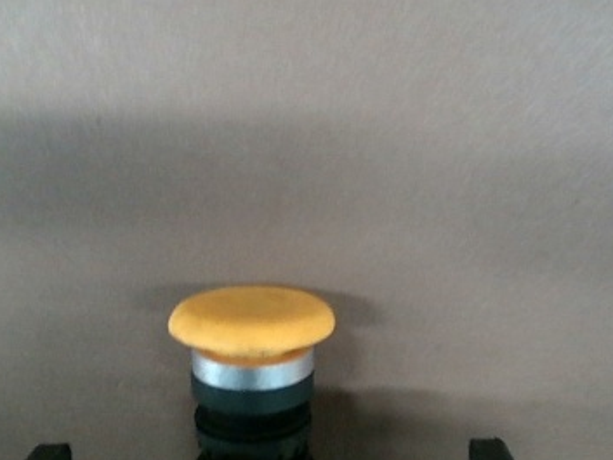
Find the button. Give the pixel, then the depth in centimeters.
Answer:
[252, 455], 16.0 centimeters

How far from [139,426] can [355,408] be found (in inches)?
2.43

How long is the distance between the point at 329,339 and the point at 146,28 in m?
0.095

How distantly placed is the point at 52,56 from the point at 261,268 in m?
0.079

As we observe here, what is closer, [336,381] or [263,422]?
[263,422]

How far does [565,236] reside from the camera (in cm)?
17.0

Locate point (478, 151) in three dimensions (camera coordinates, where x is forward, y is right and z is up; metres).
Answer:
(0.169, 0.044, 0.020)

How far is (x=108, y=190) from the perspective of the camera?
183 millimetres

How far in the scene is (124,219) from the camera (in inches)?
7.24

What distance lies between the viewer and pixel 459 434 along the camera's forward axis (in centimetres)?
18.3

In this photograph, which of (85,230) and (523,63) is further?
(85,230)

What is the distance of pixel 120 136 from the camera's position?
0.589 feet

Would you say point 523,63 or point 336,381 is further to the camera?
point 336,381

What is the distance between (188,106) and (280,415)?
3.23 inches

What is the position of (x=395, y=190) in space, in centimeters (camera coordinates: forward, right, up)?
(17.4, 2.3, 1.0)

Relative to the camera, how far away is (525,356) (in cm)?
17.7

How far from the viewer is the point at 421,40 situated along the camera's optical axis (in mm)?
166

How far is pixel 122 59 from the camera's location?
0.577 ft
